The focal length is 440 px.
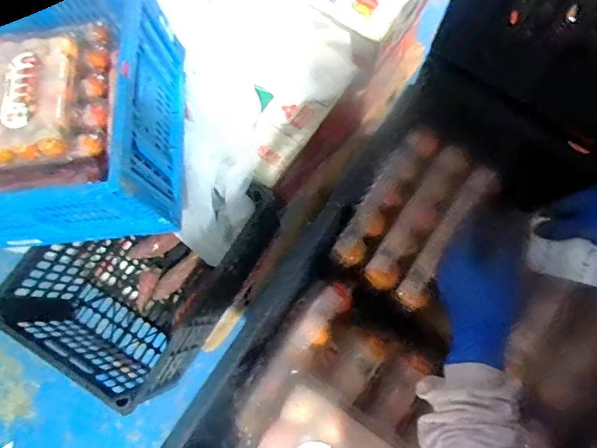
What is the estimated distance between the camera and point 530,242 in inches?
19.26

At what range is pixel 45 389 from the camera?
1.40 metres

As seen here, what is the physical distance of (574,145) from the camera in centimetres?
47.8

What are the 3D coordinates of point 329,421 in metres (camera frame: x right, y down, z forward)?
(0.033, 0.211, 0.467)

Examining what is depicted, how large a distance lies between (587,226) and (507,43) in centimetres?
21.2

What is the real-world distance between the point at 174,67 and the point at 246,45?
15.9cm

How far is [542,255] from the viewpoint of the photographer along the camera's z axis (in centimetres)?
48.3

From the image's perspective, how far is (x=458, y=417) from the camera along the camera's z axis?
383 millimetres

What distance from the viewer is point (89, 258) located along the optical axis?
1.06 m

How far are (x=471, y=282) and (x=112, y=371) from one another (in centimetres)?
76.3

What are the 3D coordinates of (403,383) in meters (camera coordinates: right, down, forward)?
(0.127, 0.191, 0.519)

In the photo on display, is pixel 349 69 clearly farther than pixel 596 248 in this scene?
Yes

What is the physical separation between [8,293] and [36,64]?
439 mm

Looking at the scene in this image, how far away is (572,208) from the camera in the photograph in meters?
0.46

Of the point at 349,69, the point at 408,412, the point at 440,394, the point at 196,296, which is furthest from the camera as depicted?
the point at 196,296

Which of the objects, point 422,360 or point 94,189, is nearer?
point 422,360

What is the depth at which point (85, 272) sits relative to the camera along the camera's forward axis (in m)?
1.07

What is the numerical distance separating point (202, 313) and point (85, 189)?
477mm

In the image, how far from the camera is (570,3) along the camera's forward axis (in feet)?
1.23

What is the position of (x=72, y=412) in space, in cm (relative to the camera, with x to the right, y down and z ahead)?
(-70.9, 59.4, 142.2)

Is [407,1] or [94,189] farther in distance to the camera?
[407,1]

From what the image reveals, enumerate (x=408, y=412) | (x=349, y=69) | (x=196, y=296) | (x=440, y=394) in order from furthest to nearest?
1. (x=196, y=296)
2. (x=349, y=69)
3. (x=408, y=412)
4. (x=440, y=394)

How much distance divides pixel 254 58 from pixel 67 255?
23.05 inches
